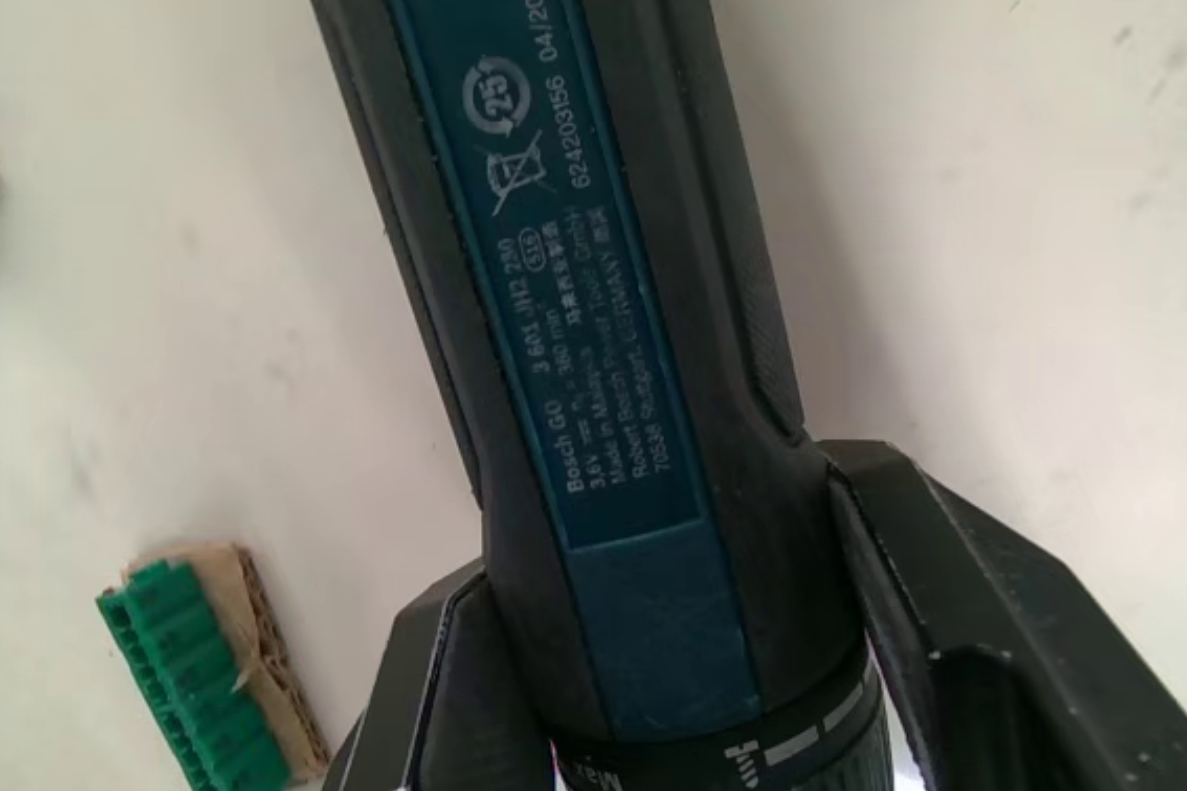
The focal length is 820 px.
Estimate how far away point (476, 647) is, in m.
0.080
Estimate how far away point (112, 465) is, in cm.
12.7
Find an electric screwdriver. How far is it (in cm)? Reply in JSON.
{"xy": [549, 134], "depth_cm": 6.6}
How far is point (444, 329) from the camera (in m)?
0.073
